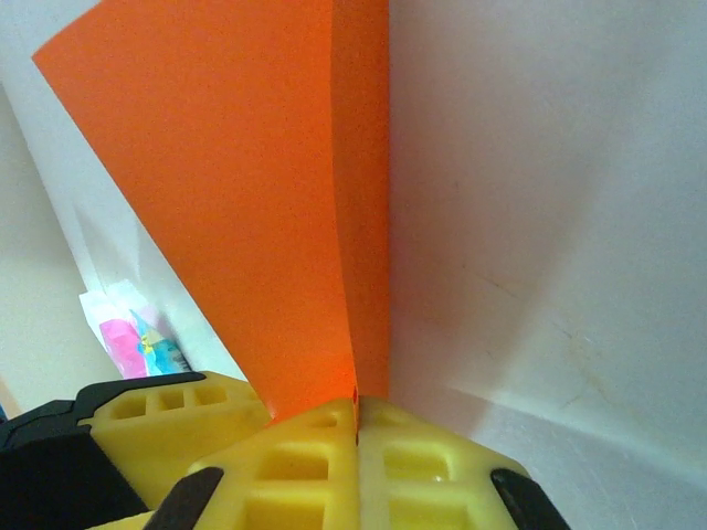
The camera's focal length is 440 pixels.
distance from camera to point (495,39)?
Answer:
75 millimetres
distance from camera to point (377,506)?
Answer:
55 millimetres
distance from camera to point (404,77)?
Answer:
91 millimetres
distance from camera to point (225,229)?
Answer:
117 millimetres
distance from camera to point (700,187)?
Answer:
61 millimetres
